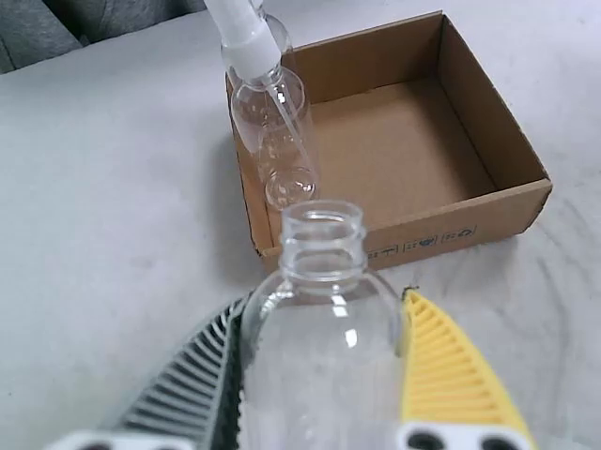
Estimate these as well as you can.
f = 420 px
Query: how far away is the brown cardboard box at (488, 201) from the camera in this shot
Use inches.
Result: About 8.3in from the camera.
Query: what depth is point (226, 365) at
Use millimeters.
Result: Approximately 95mm.
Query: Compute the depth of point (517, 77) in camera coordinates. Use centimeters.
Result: Approximately 31.8cm.
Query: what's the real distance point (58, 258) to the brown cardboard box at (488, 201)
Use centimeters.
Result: Somewhere around 27.1cm.
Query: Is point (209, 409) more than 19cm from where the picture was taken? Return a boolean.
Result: false
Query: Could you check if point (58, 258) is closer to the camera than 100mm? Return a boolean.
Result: false
